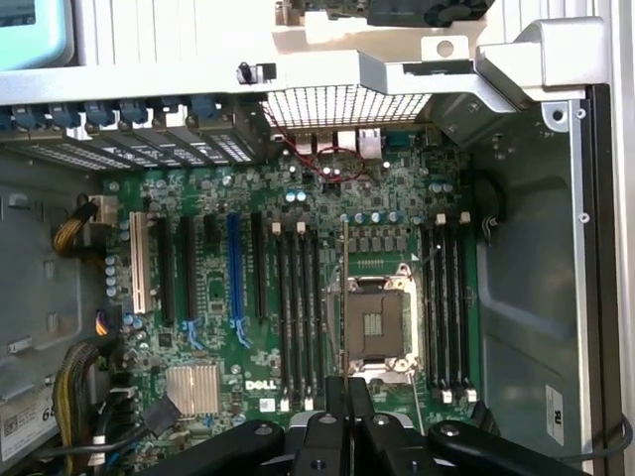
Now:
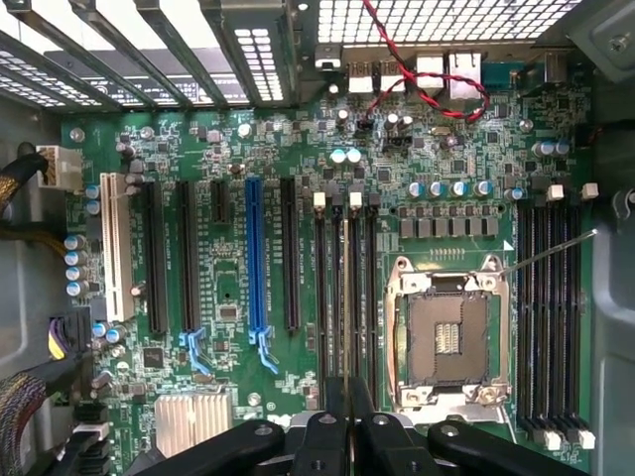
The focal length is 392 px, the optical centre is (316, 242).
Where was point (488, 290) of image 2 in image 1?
[401, 289]
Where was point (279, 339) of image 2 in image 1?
[253, 326]
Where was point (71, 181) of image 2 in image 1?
[111, 218]
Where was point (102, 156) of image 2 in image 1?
[131, 200]
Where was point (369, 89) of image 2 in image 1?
[309, 152]
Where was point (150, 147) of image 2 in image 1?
[163, 193]
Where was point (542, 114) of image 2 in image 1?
[435, 163]
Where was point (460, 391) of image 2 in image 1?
[383, 362]
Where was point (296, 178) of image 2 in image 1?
[262, 212]
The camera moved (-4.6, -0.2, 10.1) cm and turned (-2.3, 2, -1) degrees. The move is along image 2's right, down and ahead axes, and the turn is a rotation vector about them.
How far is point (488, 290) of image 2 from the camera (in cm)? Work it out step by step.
Match in image 1: (401, 289)
Lens distortion: small
Corrected for the turn = (401, 289) rotated by (2.3, -2, 1) degrees = (386, 274)
Shift in x = 386 - 488 = -102 px
Pixels from centre = 386 - 316 = 70 px
Depth = (focal length * move right - pixels from centre * move ahead) / shift = (392 * (-4.6) - 70 * 10.1) / (-102) = (-1803.2 - 707) / (-102) = -2510.2 / (-102) = 24.6 cm
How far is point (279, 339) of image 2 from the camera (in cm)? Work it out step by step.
Match in image 1: (253, 326)
Lens distortion: small
Corrected for the turn = (253, 326) rotated by (2.3, -2, 1) degrees = (238, 309)
Shift in x = 238 - 279 = -41 px
Pixels from centre = 238 - 316 = -78 px
Depth = (focal length * move right - pixels from centre * move ahead) / shift = (392 * (-4.6) - (-78) * 10.1) / (-41) = (-1803.2 - (-787.8)) / (-41) = -1015.4 / (-41) = 24.8 cm
